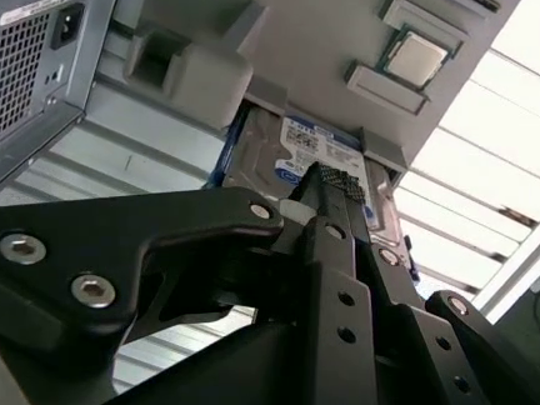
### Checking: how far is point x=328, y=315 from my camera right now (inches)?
Maybe 3.3 inches.

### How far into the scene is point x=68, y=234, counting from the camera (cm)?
The depth is 8.1 centimetres.

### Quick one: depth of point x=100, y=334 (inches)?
I'd say 2.7 inches.

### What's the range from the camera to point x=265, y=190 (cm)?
Looks like 23.9 centimetres.

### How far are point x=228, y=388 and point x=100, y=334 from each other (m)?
It comes to 0.019 metres.

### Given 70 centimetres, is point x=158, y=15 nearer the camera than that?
yep

